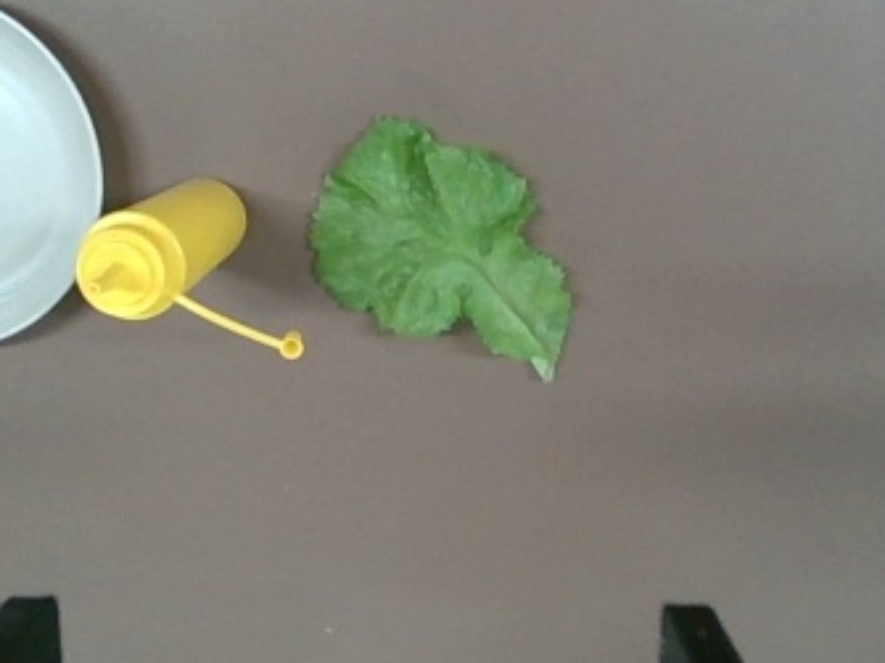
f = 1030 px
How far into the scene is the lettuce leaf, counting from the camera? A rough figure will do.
0.56 m
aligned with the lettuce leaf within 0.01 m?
No
